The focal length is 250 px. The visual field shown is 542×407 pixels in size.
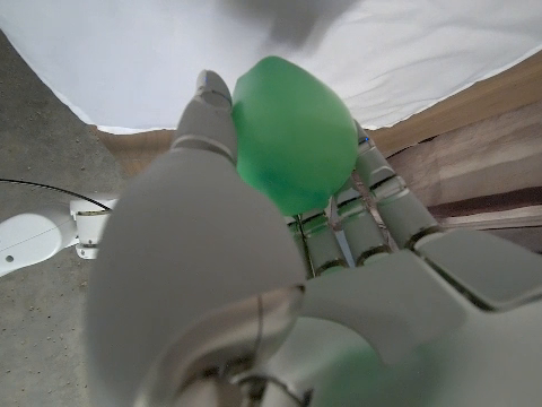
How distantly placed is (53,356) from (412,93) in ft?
3.198

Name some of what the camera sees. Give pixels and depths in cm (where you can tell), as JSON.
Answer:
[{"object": "napkin", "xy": [160, 57], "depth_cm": 23.3}, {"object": "green ball", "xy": [290, 135]}]

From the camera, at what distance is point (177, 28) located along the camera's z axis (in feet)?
0.664

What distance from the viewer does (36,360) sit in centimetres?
66.8

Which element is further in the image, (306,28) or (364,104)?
(364,104)

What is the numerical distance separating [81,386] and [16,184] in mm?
516

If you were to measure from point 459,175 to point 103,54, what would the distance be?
2.297 feet

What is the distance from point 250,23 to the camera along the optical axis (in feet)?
0.659

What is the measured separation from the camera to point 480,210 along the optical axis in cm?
53.9

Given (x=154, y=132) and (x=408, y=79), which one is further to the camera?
(x=154, y=132)

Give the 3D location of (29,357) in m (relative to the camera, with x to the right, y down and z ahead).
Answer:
(-0.590, 0.350, 0.661)

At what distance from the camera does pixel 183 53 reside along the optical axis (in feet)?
0.757

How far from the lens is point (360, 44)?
0.776 feet

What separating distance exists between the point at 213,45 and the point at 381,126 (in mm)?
372

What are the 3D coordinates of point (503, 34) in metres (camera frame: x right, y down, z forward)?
(0.232, -0.155, 0.237)

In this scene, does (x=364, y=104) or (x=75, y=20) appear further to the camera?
(x=364, y=104)

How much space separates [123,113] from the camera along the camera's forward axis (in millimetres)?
338

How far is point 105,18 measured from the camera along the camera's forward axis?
18.9cm
